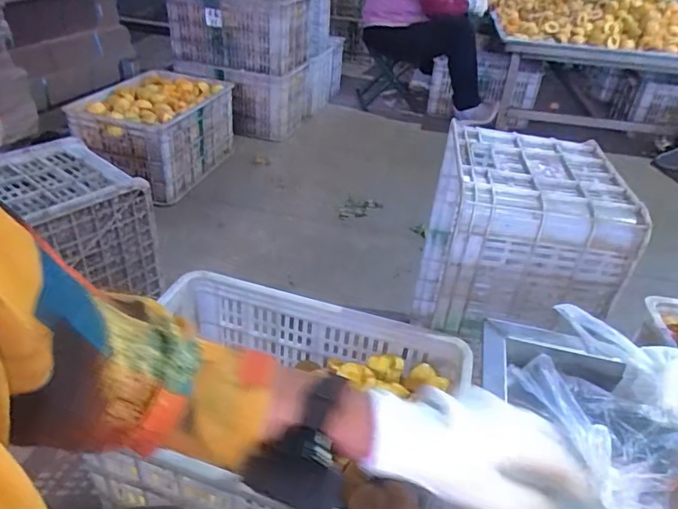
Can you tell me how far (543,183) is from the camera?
777 mm

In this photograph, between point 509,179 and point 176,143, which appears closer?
point 509,179

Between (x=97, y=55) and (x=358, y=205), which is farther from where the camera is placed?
(x=97, y=55)

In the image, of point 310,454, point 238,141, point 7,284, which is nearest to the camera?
point 7,284

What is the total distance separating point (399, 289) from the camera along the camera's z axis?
1.398 m

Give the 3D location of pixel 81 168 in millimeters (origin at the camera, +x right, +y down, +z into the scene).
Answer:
(-563, -188, 1081)

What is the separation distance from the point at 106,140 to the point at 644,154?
2122mm

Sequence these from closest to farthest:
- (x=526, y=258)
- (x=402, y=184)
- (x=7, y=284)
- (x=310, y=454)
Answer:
(x=7, y=284)
(x=310, y=454)
(x=526, y=258)
(x=402, y=184)

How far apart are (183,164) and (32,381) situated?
1.509 metres

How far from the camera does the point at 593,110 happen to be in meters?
2.570

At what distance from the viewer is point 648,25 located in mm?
1750

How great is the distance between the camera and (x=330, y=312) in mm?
853

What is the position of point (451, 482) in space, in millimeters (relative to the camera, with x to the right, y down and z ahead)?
(74, 151, 327)

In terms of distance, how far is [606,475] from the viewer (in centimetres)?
42.7

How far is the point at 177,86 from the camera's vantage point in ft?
6.211

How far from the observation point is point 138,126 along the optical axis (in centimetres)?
152.5

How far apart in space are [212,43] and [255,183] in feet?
2.290

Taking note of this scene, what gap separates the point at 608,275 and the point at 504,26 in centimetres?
188.2

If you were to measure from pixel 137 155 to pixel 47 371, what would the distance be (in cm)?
146.9

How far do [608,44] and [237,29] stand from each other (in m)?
1.410

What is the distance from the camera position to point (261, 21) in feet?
6.404

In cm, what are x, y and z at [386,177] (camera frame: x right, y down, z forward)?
(17.7, -28.7, 185.1)

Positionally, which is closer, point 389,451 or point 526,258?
point 389,451
